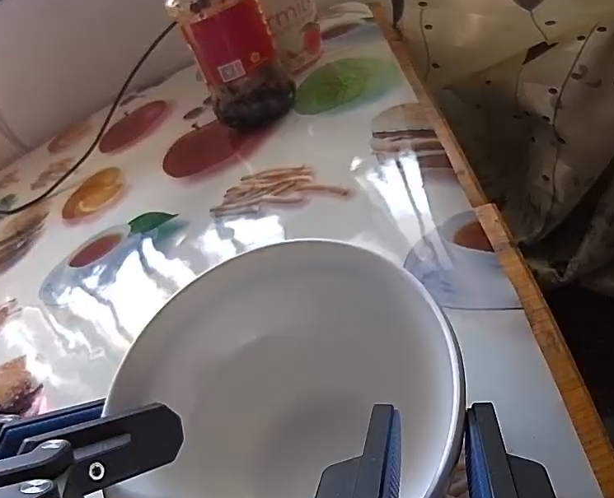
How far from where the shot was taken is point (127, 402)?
154 mm

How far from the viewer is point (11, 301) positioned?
1.150ft

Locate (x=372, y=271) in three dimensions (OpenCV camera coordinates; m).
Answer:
(0.019, 0.007, 0.149)

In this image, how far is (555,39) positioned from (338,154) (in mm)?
203

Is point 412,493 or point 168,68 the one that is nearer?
point 412,493

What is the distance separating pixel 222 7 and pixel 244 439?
271mm

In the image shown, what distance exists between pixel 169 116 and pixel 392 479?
1.443 ft

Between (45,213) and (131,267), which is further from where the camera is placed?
(45,213)

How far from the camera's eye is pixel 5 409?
26.8cm

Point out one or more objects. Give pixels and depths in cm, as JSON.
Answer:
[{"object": "white cup", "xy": [292, 10], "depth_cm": 38.5}, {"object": "bowl", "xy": [279, 370], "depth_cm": 16.9}]

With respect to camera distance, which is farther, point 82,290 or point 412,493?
point 82,290

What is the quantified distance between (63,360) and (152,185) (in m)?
0.15

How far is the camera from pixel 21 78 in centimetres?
55.2

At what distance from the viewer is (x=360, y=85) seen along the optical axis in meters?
0.36

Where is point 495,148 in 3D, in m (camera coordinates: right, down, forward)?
(0.175, -0.098, 0.448)

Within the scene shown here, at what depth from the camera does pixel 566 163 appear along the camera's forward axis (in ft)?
1.19

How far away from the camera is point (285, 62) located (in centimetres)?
40.7

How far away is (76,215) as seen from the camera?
1.312 ft
